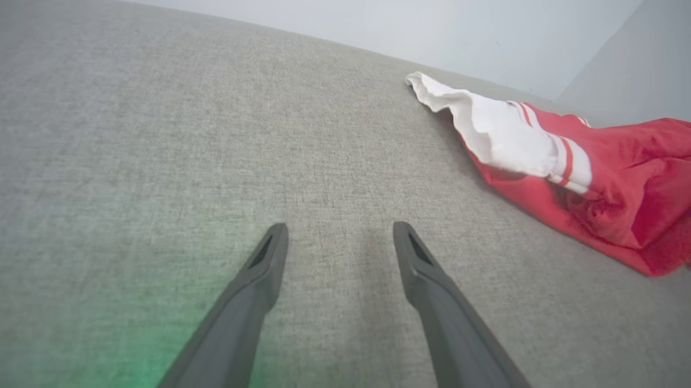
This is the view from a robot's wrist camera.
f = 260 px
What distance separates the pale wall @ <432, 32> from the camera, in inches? 18.4 in
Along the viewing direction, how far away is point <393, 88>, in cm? 21.9 cm
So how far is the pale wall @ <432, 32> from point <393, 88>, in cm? 34.9 cm
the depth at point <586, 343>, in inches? 4.7 in
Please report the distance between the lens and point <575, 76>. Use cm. 59.8 cm
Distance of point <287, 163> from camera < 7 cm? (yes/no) no
